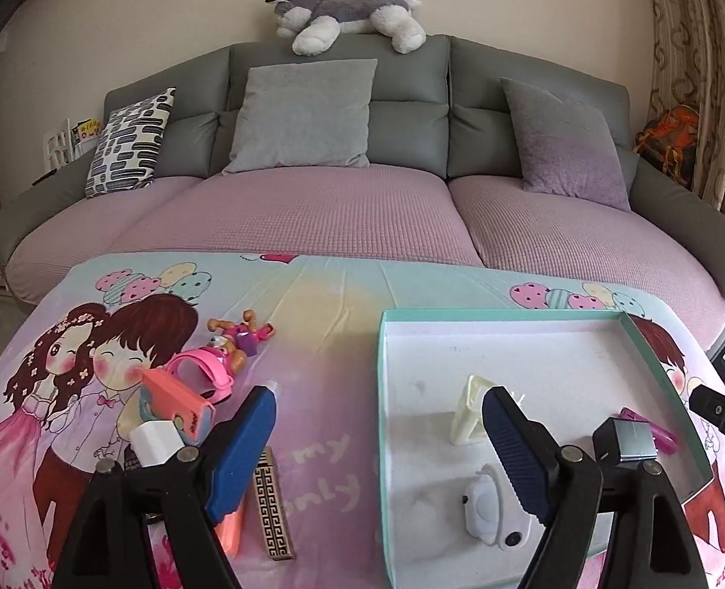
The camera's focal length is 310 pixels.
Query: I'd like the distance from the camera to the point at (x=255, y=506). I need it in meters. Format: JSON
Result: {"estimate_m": 0.166}
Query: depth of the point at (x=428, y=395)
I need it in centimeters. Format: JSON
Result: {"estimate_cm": 23.9}
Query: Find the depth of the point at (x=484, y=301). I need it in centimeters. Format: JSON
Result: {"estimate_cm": 33.6}
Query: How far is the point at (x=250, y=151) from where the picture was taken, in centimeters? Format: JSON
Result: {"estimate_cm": 74.3}
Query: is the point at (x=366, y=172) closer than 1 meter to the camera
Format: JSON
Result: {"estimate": true}
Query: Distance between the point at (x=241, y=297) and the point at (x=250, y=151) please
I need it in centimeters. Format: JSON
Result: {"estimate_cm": 58.4}
